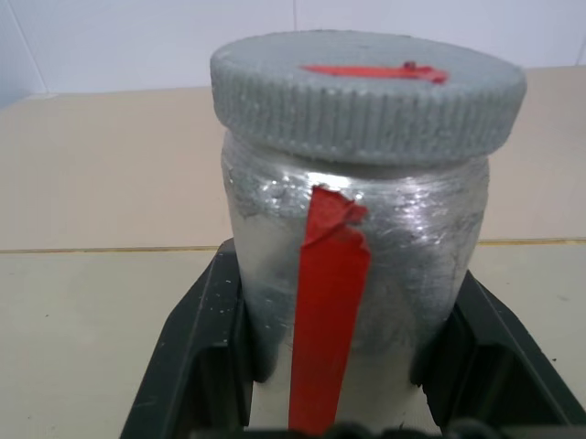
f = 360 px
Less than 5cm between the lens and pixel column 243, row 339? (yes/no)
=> no
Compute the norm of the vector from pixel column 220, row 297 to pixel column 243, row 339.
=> ~0.8cm
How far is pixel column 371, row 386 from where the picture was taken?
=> ~6.5cm
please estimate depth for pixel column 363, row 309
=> ~5.6cm
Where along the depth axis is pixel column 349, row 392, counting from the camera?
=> ~6.5cm
